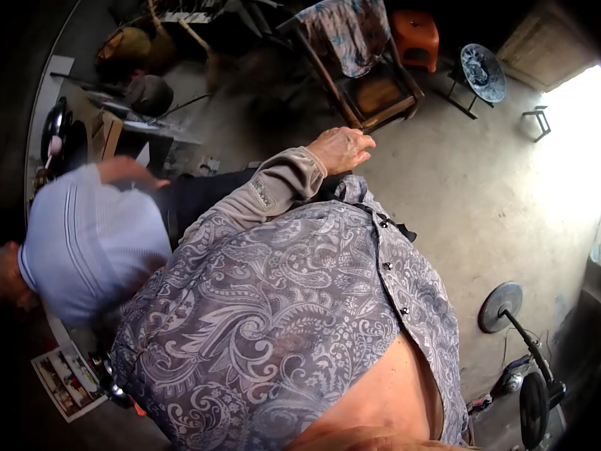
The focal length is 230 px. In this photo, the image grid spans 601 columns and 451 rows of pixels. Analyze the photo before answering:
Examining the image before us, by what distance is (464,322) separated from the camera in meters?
1.128

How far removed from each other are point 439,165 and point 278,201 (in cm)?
113.6

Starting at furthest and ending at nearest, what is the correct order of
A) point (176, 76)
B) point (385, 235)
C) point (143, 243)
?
1. point (176, 76)
2. point (143, 243)
3. point (385, 235)

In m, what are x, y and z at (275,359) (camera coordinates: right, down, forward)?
(-0.014, 0.086, 0.131)

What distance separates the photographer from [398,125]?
112.4 centimetres

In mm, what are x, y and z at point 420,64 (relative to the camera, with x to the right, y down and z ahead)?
(723, -912, 965)

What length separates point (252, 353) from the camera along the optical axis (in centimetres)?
12.8

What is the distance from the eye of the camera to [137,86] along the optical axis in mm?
1161

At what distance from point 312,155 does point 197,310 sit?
0.874 ft

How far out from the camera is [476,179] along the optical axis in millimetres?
1011

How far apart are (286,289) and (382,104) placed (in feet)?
3.189

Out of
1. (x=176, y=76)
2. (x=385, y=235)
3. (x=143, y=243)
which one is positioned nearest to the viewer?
(x=385, y=235)

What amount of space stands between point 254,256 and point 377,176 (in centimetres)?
118.7

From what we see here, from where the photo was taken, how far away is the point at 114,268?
39.5 centimetres

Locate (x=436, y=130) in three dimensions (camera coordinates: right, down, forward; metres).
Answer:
(0.777, -0.524, 1.064)

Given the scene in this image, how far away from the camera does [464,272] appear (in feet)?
3.657

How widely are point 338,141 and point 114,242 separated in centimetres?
52.4

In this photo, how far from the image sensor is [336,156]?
1.110 ft

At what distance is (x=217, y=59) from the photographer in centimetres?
112.4

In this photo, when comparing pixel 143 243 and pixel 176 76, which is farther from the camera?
pixel 176 76

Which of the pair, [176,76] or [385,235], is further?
[176,76]

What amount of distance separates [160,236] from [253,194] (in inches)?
14.57
